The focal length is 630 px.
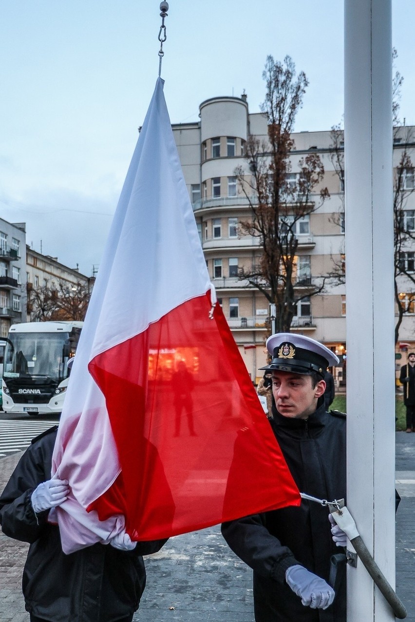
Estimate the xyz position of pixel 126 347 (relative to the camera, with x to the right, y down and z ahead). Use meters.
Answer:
(-0.32, 0.15, 2.50)

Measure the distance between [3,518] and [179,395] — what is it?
3.12ft

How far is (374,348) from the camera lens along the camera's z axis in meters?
1.98

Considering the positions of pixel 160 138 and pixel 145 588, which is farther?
pixel 145 588

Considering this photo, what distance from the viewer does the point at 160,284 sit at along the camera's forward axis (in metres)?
2.55

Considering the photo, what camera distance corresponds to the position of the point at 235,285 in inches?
1997

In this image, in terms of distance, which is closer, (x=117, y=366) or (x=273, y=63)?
(x=117, y=366)

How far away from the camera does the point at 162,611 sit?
15.1ft

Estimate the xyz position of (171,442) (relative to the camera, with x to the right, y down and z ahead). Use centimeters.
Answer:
(-14, 51, 241)

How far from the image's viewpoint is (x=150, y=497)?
2.36 metres

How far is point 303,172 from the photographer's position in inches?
950

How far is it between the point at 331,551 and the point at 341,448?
1.38 ft

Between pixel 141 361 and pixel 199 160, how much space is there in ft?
174

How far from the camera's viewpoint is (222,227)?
51312mm

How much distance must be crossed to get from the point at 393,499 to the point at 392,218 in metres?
0.90

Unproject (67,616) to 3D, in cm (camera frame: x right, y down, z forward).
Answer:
(-55, 121, 248)

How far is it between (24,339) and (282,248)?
10.3 meters

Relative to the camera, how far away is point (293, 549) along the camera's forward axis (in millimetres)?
2580

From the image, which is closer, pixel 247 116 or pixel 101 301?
pixel 101 301

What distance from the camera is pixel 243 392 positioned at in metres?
2.39

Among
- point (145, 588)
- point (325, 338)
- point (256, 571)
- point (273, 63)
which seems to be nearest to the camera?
point (256, 571)

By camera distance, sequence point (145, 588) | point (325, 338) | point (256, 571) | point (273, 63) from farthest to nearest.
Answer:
point (325, 338) > point (273, 63) > point (145, 588) > point (256, 571)

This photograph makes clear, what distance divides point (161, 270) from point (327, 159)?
49.0m
